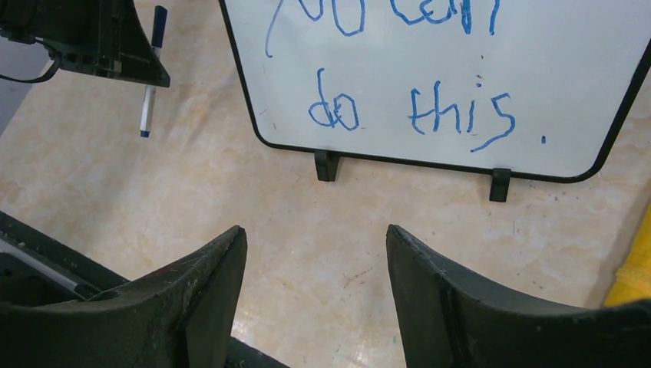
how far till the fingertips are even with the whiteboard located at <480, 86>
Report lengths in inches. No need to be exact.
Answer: It's 5 inches.
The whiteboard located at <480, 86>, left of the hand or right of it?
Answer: Right!
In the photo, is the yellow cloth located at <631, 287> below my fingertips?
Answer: Yes.
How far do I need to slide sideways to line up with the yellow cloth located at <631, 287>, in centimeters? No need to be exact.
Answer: My estimate is 21 centimeters to the right.
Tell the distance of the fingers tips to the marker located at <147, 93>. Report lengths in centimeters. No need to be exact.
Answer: The gap is 31 centimeters.
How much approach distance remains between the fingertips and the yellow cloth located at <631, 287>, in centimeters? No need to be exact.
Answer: Roughly 1 centimeter.
